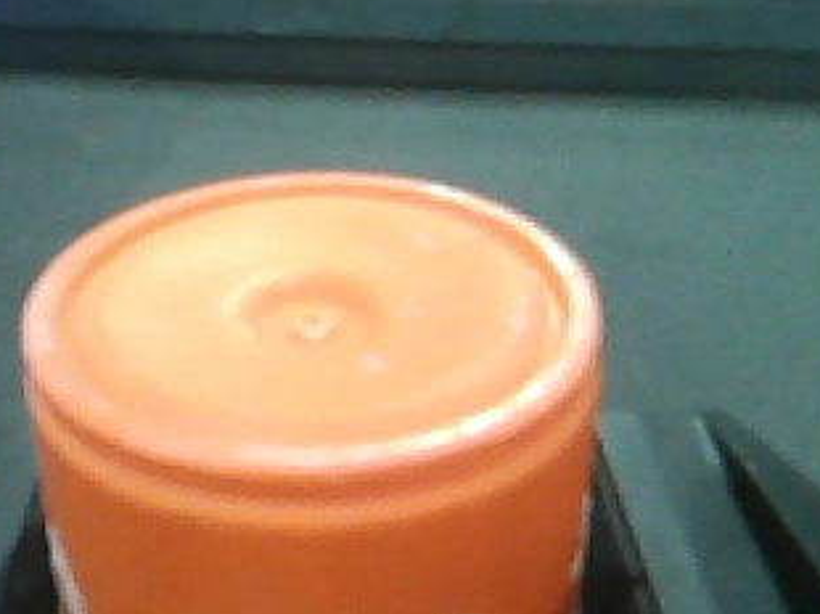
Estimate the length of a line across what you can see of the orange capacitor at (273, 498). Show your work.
Real span ≈ 3.9 cm
Edge pixels: (43, 498), (588, 498)
Span in pixels = 588 - 43 = 545 px
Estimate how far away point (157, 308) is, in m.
0.098
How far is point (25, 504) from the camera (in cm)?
10.0
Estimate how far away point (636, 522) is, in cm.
9.4
